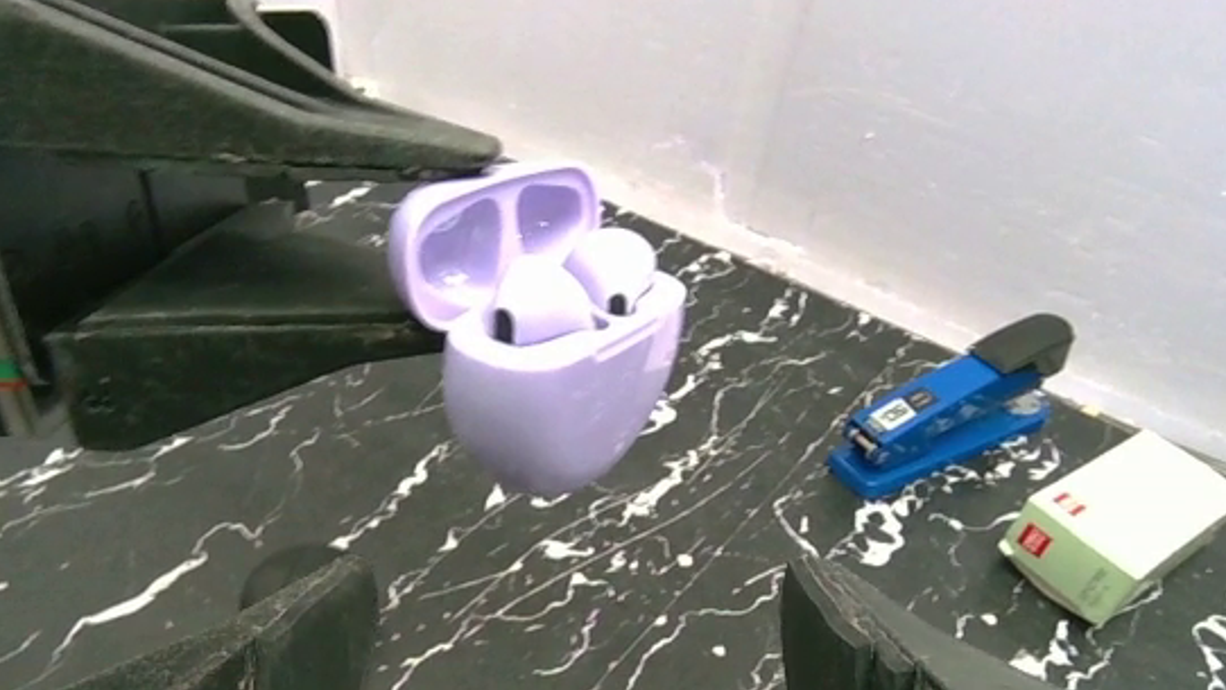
Is the horizontal gap from the blue stapler to the right edge bigger than half the image width?
no

If a marble started at the blue stapler and rolled straight toward the right edge of the photo, would it cross the photo's centre line?
no

With only the camera's flash lighting them and equally reflective surfaces, which should I tell someone will look dimmer, the blue stapler or the lavender earbud at (611, 261)?
the blue stapler

Does the blue stapler fall short of being as far from the camera as the lavender earbud at (611, 261)?
no

